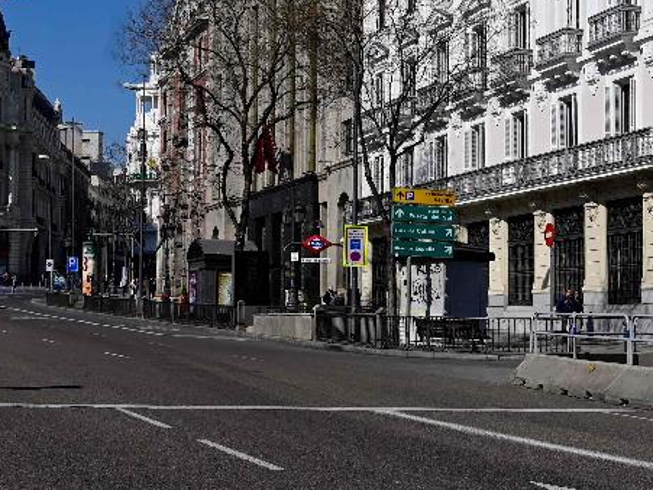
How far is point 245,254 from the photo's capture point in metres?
54.5

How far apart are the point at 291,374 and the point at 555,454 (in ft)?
37.5

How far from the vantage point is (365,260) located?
41.3 m

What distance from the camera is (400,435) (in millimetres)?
12721

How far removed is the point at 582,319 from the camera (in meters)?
26.6

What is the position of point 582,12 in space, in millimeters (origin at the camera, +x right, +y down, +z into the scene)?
(7829, -7102, 42168)

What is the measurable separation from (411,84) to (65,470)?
109ft

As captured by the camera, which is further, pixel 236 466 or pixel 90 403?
pixel 90 403

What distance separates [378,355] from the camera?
32.5 meters

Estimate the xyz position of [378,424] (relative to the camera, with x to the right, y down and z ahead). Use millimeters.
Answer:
(522, 1763, 13886)

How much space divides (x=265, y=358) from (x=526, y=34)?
68.8 ft

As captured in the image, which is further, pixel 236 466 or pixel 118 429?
pixel 118 429

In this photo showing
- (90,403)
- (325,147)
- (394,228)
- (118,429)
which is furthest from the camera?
(325,147)

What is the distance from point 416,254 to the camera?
3648cm

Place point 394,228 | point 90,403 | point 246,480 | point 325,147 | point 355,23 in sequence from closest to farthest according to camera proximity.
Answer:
point 246,480
point 90,403
point 394,228
point 355,23
point 325,147

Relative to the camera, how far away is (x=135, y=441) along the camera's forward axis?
12.1 metres

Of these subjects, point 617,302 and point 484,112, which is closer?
point 617,302

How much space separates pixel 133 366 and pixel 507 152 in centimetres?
2606

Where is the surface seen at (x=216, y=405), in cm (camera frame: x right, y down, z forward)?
(-123, 180, 1603)

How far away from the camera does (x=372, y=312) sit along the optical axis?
135ft

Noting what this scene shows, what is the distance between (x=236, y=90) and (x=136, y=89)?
17.5ft

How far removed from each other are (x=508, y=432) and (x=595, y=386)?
19.8 ft

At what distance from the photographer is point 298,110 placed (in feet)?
217
